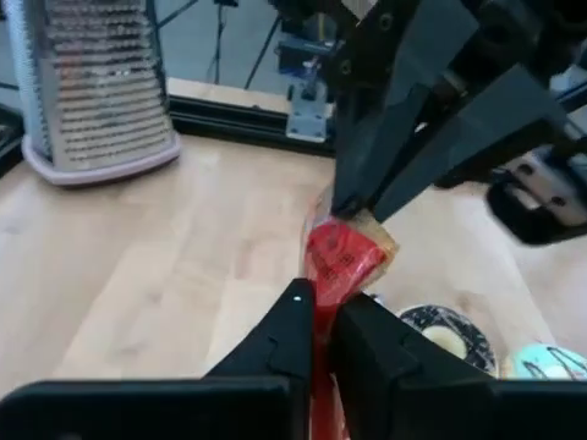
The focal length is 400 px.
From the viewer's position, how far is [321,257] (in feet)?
0.334

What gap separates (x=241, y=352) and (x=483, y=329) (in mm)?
325

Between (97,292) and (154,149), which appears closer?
(97,292)

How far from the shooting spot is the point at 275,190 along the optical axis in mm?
446

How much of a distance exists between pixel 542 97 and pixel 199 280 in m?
0.270

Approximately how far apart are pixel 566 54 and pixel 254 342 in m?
0.160

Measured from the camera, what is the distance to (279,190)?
447 mm

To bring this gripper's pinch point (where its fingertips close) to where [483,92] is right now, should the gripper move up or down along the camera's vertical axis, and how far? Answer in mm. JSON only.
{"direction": "up", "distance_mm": 63}

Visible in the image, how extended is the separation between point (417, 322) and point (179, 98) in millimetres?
434

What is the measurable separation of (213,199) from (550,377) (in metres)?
0.324

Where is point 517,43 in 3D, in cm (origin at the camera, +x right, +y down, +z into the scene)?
(8.0, -6.3, 14.3)

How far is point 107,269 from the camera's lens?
1.056 feet

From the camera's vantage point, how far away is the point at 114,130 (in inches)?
15.31

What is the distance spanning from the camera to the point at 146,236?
35.9 cm

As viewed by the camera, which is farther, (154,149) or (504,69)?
(154,149)

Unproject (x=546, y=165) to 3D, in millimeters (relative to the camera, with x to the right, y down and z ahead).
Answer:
(101, -22, 161)

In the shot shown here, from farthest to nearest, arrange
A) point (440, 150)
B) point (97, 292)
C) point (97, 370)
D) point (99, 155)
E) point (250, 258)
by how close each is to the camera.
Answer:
point (99, 155) → point (250, 258) → point (97, 292) → point (97, 370) → point (440, 150)

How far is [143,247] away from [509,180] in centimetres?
28.8

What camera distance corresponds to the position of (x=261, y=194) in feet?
1.428

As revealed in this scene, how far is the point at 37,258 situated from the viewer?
1.048 ft

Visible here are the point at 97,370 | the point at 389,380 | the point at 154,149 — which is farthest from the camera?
the point at 154,149

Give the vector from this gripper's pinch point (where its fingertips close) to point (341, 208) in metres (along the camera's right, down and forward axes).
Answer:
(0.008, -0.024, 0.011)

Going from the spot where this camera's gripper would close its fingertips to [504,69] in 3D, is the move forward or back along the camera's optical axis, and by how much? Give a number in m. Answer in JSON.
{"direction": "forward", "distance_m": 0.039}

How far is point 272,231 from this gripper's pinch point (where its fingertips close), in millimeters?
282

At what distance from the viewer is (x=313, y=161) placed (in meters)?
0.506

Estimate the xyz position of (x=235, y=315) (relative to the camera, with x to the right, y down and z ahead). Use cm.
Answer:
(-4.6, 7.5, 30.7)

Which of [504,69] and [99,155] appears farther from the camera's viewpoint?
[99,155]
